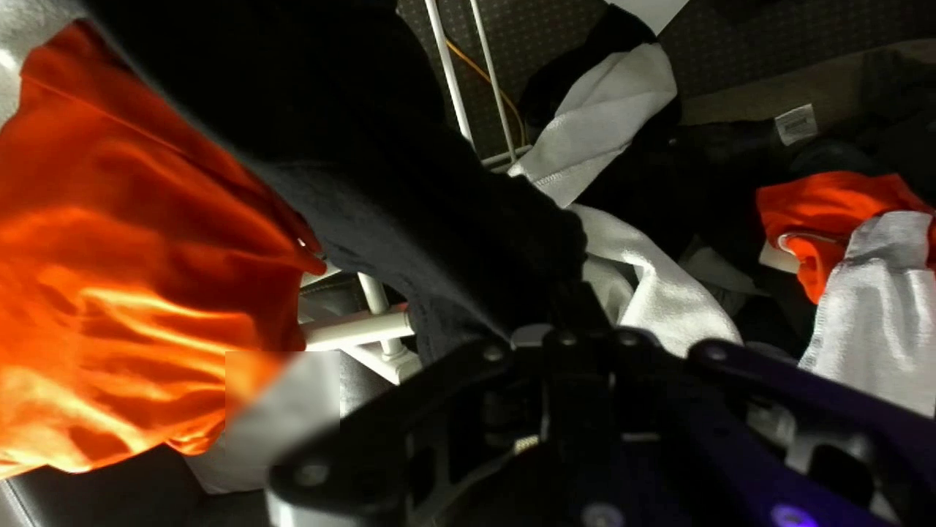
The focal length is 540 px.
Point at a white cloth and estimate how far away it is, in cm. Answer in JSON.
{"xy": [625, 88], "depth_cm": 63.0}
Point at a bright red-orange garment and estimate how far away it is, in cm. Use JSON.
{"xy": [154, 257], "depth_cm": 24.7}
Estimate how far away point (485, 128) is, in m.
1.235
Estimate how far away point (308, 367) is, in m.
1.023
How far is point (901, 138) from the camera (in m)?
0.600
